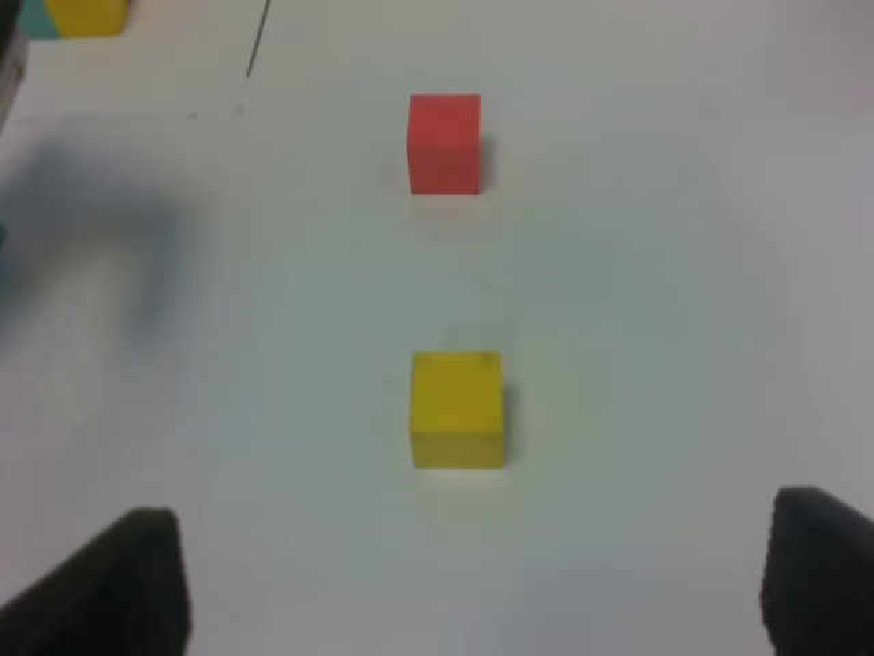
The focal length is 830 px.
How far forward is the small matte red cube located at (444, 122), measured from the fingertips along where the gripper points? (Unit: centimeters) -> about 36.4 cm
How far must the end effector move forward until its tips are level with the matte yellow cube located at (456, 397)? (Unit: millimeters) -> about 218 mm
